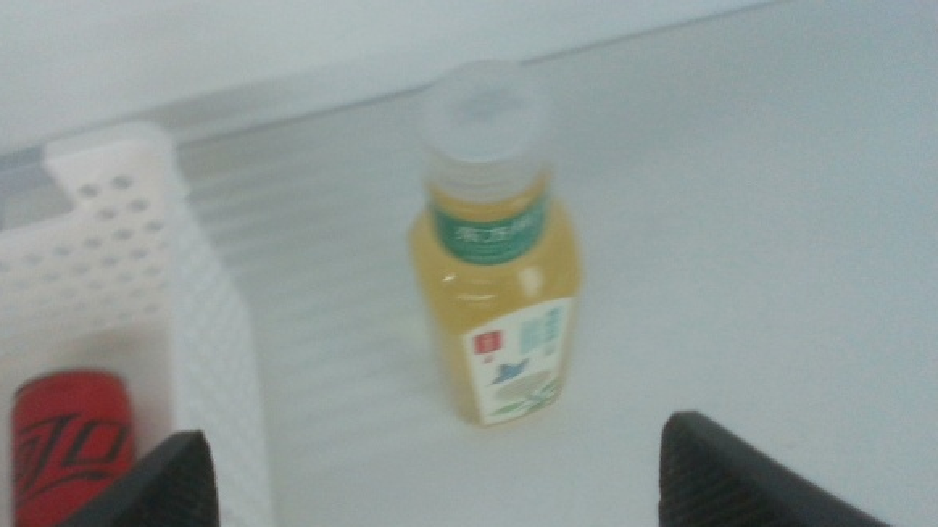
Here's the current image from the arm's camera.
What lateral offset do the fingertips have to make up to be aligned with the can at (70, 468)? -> Left 6.3 inches.
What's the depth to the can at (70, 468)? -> 12.9 inches.
